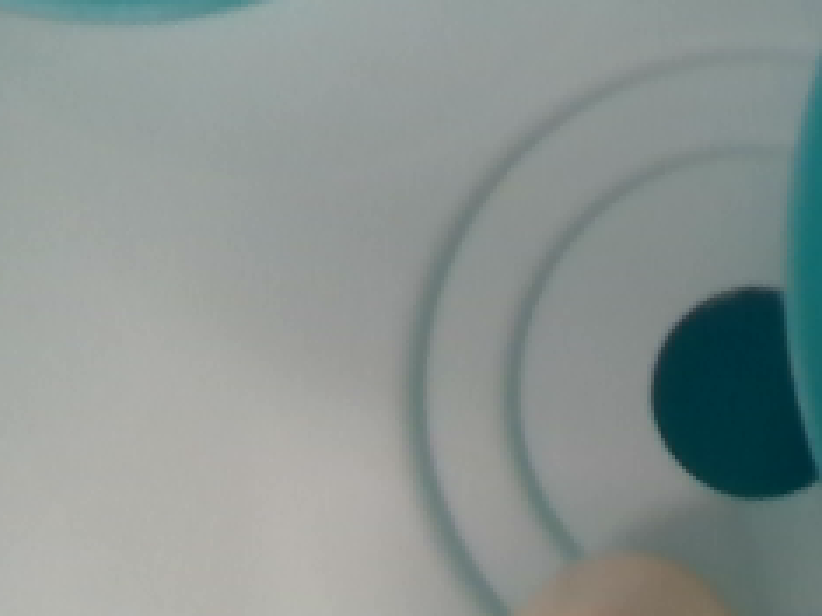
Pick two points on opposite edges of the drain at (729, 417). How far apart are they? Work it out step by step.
Actual size: about 1.7 cm
Endpoints: (706, 302), (745, 498)
Size in the image = sqrt((745 - 706)^2 + (498 - 302)^2) = 200 px
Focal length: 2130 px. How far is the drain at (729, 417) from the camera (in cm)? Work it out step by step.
Depth = focal length * actual size / size in the image = 2130 * 1.7 / 200 = 18.1 cm
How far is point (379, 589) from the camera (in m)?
0.18
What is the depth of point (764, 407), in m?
0.18
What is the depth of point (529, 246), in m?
0.18
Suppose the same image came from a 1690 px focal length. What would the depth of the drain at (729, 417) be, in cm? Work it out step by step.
Depth = focal length * actual size / size in the image = 1690 * 1.7 / 200 = 14.4 cm
